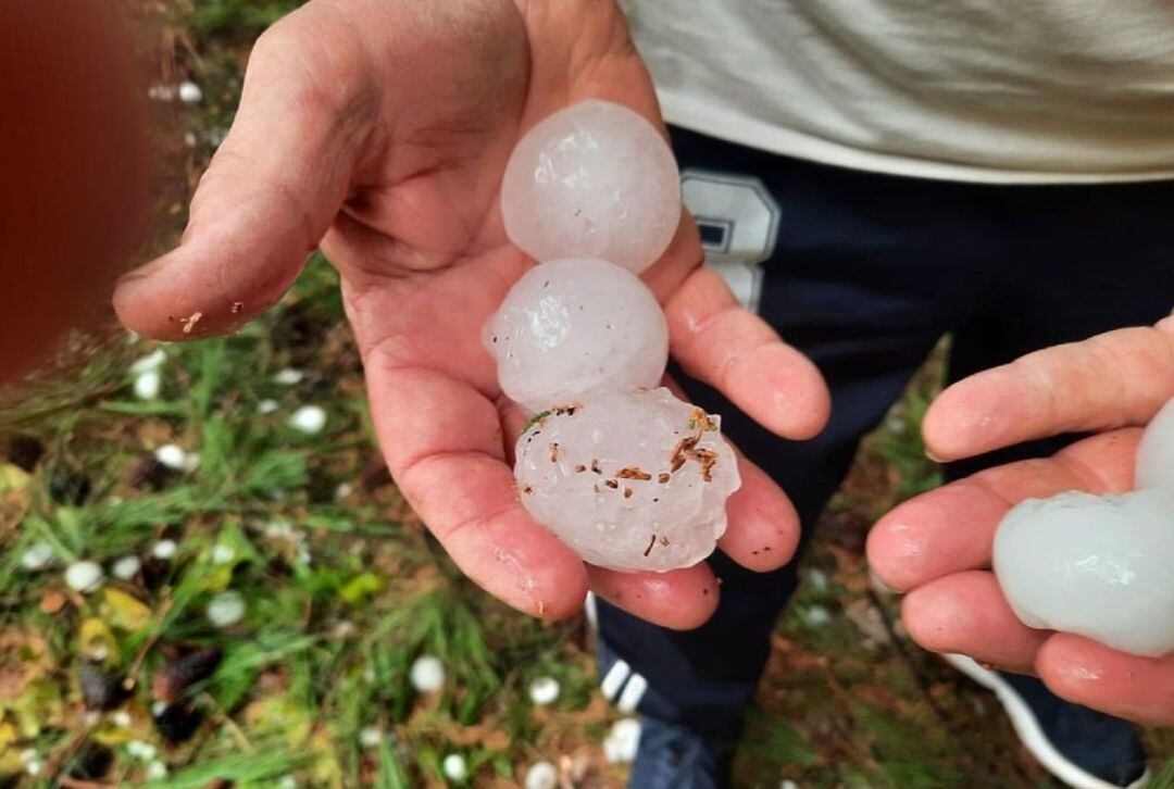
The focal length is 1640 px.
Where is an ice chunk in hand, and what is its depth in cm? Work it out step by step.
Position in the image: (629, 480)
Edge pixels: (516, 459), (735, 490)
Size in pixels = √((735 - 516)² + (490 - 459)²) = 221 px
Real size ≈ 4.9 cm
Distance from the camera = focal length × real size / size in pixels = 1640 × 4.9 / 221 = 36.4 cm
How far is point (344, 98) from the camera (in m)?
0.351
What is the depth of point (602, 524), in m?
0.362
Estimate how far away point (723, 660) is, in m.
0.487
